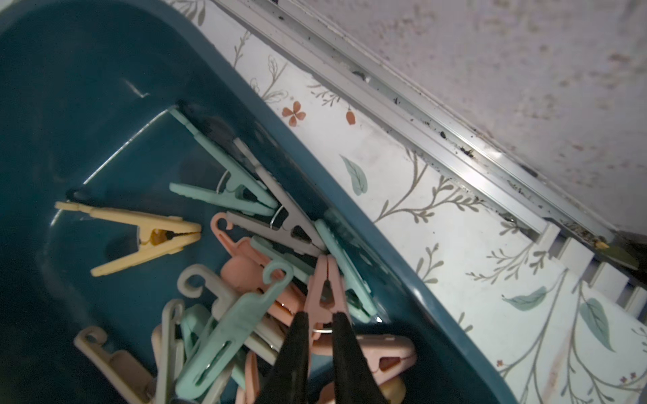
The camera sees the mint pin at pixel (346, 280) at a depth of 0.123 meters.
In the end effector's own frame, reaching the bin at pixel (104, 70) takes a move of 0.099 meters to the left, 0.090 meters up and 0.052 meters forward.
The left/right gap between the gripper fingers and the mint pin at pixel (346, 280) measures 0.013 meters to the right.
